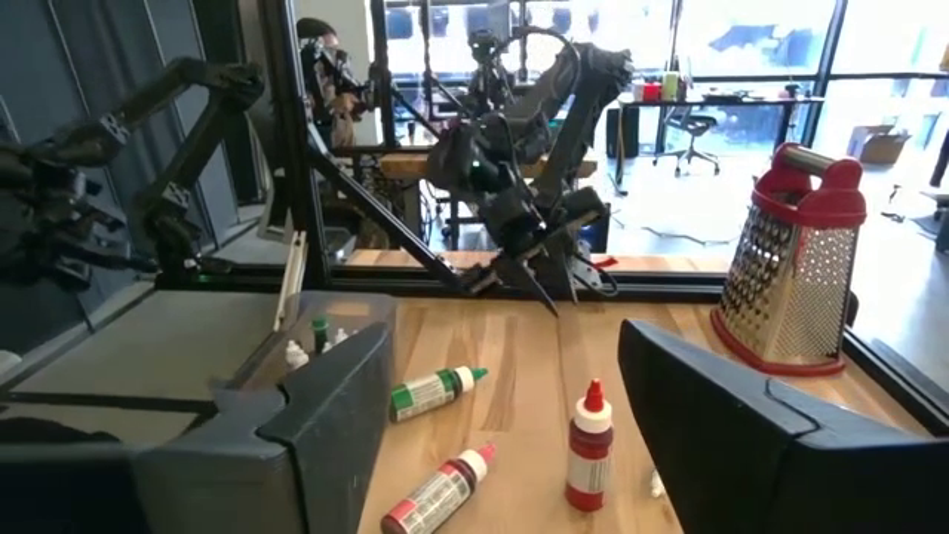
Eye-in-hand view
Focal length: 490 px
Q1. how much to move the arm left or right and up or down so it lines up with the red-capped bottle @ [590, 423]
1) right 3.1 in / up 7.4 in 2) right 3.1 in / down 7.4 in 3) left 3.1 in / up 7.4 in 4) left 3.1 in / down 7.4 in
A1. 2

Q2. how far till the fingertips are even with the red-capped bottle @ [590, 423]
1) 8.0 in 2) 3.9 in 3) 1.9 in
A2. 1

